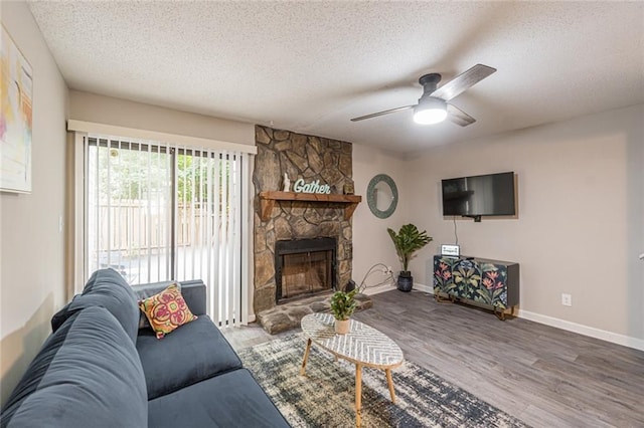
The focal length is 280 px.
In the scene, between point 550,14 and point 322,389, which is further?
point 322,389

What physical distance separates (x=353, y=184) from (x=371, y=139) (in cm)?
74

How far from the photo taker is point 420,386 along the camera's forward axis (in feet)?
7.02

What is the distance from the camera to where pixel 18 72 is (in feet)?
4.27

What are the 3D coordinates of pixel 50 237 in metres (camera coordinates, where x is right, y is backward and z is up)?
(-1.88, -1.96, -0.16)

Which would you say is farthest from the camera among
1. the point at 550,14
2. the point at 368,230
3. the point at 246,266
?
the point at 368,230

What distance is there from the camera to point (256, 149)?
3389 mm

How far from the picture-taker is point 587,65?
2066 millimetres

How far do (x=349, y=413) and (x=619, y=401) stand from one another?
6.45 feet

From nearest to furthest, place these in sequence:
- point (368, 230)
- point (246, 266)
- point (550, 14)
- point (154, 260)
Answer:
point (550, 14), point (154, 260), point (246, 266), point (368, 230)

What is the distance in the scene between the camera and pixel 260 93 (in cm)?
257

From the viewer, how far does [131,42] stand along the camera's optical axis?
71.3 inches

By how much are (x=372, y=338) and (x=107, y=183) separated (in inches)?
107

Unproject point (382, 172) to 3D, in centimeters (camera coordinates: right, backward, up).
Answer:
(105, -485, 72)

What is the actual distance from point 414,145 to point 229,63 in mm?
3259

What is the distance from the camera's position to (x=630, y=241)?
113 inches

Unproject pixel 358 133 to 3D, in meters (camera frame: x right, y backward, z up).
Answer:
(0.50, -3.87, 1.11)

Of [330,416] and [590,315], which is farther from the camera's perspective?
[590,315]

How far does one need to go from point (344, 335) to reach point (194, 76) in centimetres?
234

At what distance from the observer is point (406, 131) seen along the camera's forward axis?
374cm

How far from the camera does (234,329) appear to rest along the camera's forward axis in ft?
10.7

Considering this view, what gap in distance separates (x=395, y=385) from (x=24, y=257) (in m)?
2.46

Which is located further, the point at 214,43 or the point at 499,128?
the point at 499,128
